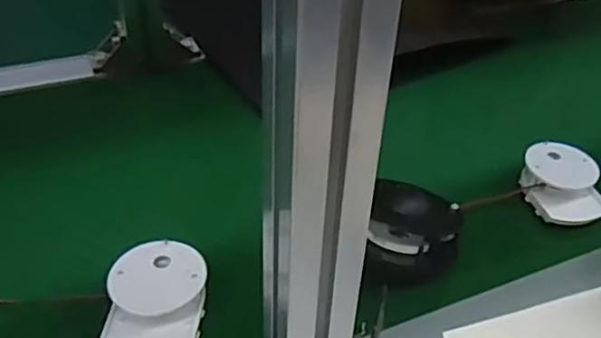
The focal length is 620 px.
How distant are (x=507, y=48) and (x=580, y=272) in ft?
1.166

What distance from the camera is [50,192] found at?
88.0 centimetres

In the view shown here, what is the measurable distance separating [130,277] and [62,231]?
0.497 metres

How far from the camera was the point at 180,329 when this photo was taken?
1.404ft

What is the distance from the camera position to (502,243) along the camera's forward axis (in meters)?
0.517

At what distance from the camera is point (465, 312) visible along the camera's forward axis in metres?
0.447

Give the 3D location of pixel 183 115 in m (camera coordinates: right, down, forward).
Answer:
(-0.141, -0.065, 0.767)

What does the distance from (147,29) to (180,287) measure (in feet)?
1.116

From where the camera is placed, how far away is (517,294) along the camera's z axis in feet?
1.550

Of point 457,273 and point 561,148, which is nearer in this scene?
point 457,273

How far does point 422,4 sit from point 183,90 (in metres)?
0.338

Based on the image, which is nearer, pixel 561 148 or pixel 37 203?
pixel 561 148

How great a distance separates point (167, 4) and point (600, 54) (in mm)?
1000

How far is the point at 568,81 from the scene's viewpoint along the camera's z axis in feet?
4.299

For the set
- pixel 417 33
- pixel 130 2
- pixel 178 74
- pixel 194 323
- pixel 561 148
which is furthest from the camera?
pixel 417 33

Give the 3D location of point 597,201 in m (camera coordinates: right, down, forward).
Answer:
(0.263, 0.029, 0.532)

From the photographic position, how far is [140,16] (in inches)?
25.83

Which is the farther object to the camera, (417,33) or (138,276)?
(417,33)

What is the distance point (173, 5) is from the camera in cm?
66.6

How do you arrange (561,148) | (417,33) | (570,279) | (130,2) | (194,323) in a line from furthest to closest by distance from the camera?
(417,33) > (130,2) > (561,148) > (570,279) > (194,323)

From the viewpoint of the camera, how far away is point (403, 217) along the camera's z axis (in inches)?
19.05

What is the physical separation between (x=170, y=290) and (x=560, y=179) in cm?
33.7

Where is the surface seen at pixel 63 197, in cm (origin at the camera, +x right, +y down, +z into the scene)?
(-32.4, 4.0, 88.1)
